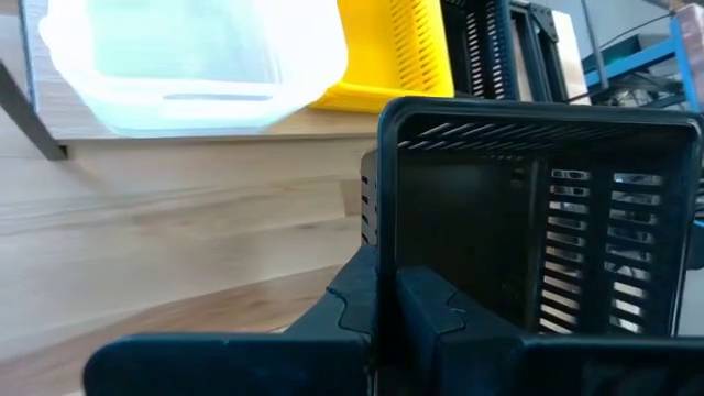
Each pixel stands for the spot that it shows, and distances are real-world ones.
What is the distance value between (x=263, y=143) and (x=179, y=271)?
0.437 ft

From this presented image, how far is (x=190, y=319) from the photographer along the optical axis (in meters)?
0.282

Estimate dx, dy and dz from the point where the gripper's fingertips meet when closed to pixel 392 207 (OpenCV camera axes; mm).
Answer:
(-1, -18, -23)

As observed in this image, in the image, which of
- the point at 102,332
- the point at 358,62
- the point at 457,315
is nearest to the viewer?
the point at 457,315

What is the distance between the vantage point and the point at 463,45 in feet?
1.446

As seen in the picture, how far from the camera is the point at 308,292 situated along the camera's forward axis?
1.097 ft

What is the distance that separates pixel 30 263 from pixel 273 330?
0.593 ft

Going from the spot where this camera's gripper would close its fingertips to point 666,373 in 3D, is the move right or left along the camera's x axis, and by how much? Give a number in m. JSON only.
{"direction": "right", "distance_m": 0.022}

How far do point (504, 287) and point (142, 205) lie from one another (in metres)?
0.264

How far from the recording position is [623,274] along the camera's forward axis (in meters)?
0.140

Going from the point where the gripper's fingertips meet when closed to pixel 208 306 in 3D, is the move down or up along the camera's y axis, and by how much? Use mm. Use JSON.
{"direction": "down", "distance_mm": 67}

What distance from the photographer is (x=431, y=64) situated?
13.48 inches

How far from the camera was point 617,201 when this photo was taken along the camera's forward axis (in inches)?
5.64

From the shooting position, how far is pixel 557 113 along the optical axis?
99 mm

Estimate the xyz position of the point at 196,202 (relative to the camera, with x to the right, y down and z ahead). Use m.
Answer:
(-0.133, 0.001, 0.298)

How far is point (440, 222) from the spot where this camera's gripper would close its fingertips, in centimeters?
6.0

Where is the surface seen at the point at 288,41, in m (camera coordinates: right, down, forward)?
(-0.058, -0.142, 0.314)

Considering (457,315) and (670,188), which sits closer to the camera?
(457,315)

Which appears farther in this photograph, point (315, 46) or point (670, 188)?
point (315, 46)

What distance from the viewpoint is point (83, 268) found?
0.254 m

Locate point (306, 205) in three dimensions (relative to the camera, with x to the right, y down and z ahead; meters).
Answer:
(-0.047, 0.004, 0.347)

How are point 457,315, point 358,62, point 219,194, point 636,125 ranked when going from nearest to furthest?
point 457,315
point 636,125
point 219,194
point 358,62

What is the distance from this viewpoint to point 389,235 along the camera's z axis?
0.287 ft

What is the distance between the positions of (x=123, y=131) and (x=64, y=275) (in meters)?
0.111

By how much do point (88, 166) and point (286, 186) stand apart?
0.508ft

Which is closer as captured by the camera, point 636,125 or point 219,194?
point 636,125

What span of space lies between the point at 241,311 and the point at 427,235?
208mm
